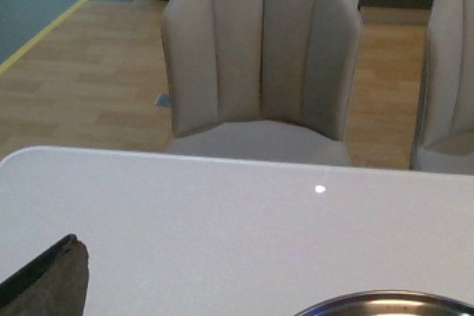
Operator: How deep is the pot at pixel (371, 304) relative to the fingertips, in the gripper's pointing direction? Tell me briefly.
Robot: Roughly 20 cm ahead of the tips.
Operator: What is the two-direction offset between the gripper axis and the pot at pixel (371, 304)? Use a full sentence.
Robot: Move the gripper 7 cm to the right and 22 cm down.
